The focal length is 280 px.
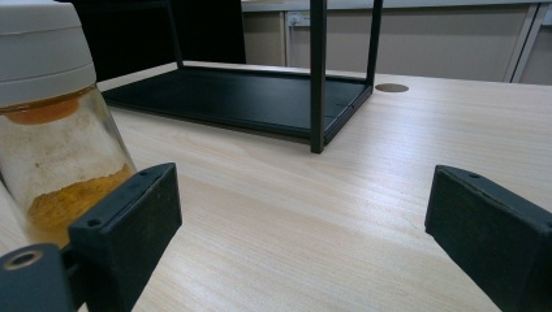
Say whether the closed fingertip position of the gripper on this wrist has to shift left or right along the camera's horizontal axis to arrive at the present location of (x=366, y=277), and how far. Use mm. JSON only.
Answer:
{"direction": "right", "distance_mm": 44}

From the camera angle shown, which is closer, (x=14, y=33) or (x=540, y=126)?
(x=14, y=33)

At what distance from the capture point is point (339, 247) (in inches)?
7.22

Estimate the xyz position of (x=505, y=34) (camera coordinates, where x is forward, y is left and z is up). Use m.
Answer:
(1.082, -0.890, 0.474)

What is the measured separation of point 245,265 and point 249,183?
0.291 feet

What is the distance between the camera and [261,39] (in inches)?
66.54

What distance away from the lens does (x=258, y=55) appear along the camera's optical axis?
1.75 meters

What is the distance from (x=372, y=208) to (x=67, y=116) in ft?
0.67

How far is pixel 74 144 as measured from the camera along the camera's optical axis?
0.492ft

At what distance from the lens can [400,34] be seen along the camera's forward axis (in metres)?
1.27

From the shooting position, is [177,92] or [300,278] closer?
[300,278]

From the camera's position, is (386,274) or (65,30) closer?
(65,30)

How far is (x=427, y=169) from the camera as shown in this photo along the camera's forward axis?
0.849 ft

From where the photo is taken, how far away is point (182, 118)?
39.5cm

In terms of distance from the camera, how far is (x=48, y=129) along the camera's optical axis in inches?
5.61

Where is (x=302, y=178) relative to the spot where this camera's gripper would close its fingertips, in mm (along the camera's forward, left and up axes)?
(142, -16, -11)

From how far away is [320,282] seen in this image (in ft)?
0.53

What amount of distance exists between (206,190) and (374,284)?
151 mm

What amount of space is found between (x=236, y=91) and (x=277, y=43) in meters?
1.29

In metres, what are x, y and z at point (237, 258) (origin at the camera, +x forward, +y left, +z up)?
(0.180, 0.024, -0.064)

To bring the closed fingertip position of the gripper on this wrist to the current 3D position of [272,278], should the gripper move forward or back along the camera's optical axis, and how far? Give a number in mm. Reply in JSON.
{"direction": "forward", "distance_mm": 53}

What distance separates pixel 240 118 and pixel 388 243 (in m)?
0.23

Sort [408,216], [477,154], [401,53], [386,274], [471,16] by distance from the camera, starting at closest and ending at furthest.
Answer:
[386,274]
[408,216]
[477,154]
[471,16]
[401,53]

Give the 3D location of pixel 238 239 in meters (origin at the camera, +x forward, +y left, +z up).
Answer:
(0.193, 0.025, -0.056)

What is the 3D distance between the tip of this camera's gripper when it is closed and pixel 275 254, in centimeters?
8.8

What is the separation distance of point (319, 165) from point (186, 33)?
1.34m

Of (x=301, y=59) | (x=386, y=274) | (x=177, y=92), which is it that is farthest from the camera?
(x=301, y=59)
